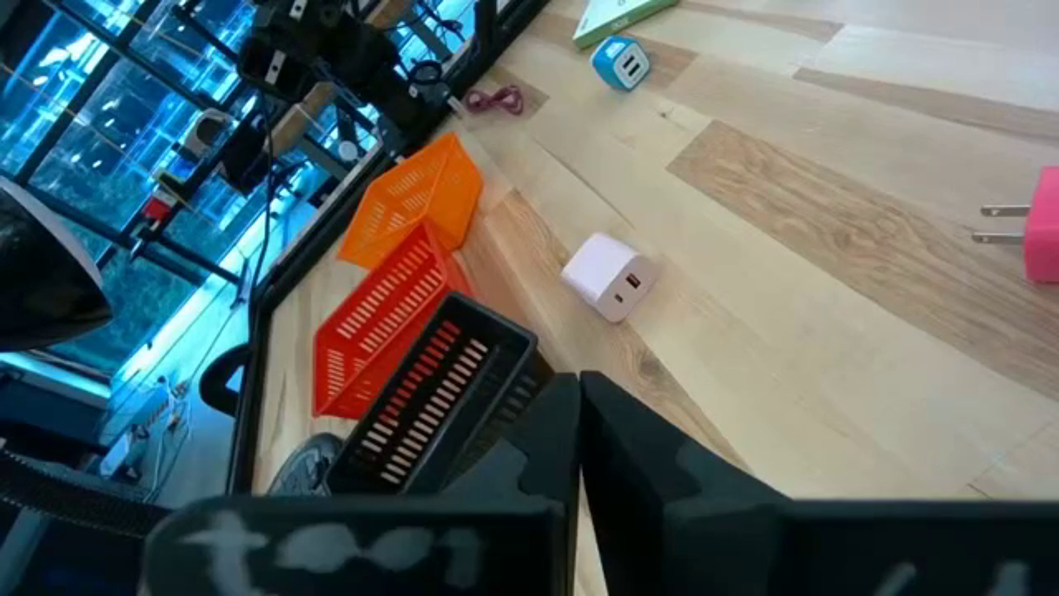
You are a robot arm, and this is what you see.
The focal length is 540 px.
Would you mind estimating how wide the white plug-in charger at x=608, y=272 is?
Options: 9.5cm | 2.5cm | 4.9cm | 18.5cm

4.9cm

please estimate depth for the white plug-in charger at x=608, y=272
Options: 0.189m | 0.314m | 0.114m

0.314m

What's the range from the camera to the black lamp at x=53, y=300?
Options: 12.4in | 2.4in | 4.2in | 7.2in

12.4in

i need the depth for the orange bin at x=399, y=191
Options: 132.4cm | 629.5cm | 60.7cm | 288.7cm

60.7cm

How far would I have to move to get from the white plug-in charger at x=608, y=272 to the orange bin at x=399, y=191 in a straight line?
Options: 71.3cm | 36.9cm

36.9cm

